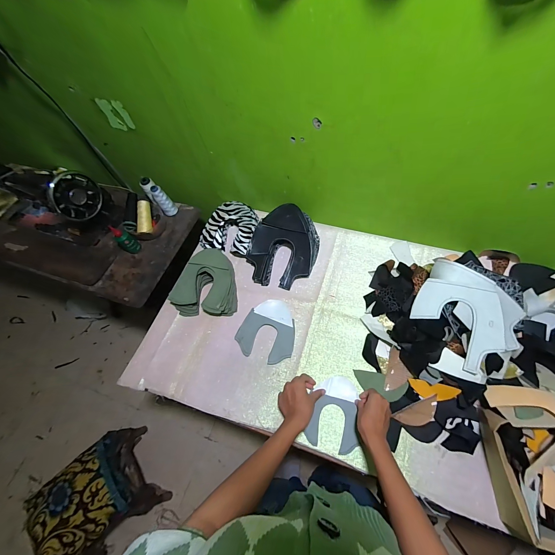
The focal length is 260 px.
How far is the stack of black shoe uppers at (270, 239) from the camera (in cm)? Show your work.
Endpoints: (285, 203), (285, 290)
True size ≈ 25.3 cm
Apparent size = 290 - 203 = 87 px
Depth = focal length · true size / apparent size = 260 · 25.3 / 87 = 75.6 cm
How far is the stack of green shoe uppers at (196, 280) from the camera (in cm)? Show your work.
Endpoints: (168, 297), (237, 297)
True size ≈ 19.7 cm
Apparent size = 237 - 168 = 69 px
Depth = focal length · true size / apparent size = 260 · 19.7 / 69 = 74.2 cm
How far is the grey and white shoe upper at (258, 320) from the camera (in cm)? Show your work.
Endpoints: (270, 299), (270, 365)
True size ≈ 17.4 cm
Apparent size = 365 - 299 = 66 px
Depth = focal length · true size / apparent size = 260 · 17.4 / 66 = 68.5 cm
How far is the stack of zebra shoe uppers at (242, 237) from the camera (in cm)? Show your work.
Endpoints: (239, 201), (222, 250)
True size ≈ 16.2 cm
Apparent size = √((239 - 222)² + (250 - 201)²) = 52 px
Depth = focal length · true size / apparent size = 260 · 16.2 / 52 = 81.0 cm
